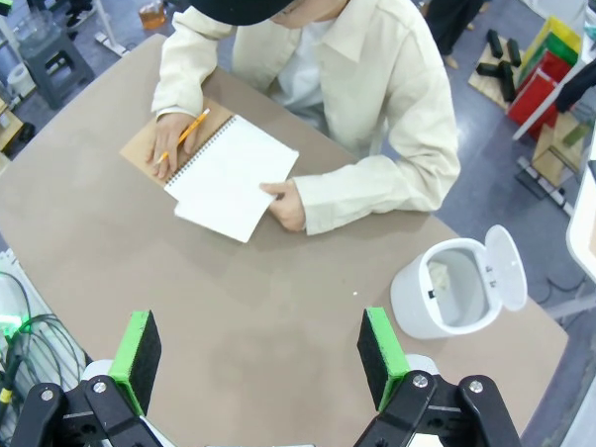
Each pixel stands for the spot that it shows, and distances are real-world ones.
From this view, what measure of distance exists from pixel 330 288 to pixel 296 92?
0.413m

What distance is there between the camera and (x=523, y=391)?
0.534 meters

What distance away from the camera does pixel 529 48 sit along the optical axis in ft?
7.189

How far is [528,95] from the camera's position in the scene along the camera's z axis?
5.448ft

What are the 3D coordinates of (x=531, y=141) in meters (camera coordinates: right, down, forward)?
(1.431, -0.509, 1.854)

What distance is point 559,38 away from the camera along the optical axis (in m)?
1.761

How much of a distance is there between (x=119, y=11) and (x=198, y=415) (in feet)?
8.762

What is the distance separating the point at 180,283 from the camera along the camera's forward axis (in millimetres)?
574

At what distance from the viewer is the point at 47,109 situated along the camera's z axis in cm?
178.6

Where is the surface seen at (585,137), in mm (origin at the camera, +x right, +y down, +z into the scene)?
(1519, -463, 1429)

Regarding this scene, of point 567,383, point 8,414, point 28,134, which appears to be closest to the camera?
point 8,414

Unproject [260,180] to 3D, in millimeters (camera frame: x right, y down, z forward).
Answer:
(-67, -78, 647)

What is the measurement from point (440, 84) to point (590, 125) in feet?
4.642

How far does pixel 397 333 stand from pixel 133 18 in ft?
8.312

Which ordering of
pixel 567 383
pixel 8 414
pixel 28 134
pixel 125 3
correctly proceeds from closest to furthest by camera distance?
pixel 8 414, pixel 567 383, pixel 28 134, pixel 125 3

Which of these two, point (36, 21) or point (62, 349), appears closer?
point (62, 349)

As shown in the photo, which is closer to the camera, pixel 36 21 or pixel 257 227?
pixel 257 227

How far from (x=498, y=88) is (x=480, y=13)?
0.905 meters

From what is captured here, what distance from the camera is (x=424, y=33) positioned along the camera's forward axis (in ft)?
1.695

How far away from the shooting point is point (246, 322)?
558 millimetres

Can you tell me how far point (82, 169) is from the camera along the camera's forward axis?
25.10 inches

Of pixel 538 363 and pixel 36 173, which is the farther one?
pixel 36 173

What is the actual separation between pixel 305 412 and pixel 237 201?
376mm
